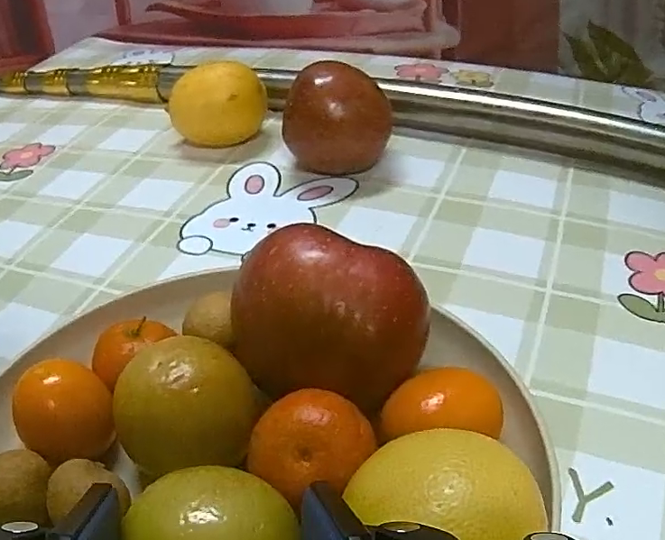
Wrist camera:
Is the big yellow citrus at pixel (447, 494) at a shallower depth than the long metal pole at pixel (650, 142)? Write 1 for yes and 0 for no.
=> 1
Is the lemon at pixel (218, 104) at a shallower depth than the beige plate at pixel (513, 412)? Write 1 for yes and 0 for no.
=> 0
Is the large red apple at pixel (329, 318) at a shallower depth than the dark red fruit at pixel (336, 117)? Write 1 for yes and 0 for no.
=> 1
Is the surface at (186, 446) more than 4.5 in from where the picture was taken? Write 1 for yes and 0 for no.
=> 1
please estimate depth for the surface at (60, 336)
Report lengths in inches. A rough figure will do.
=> It's about 10 in away.
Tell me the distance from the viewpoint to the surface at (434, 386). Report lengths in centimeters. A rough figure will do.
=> About 20 cm from the camera.
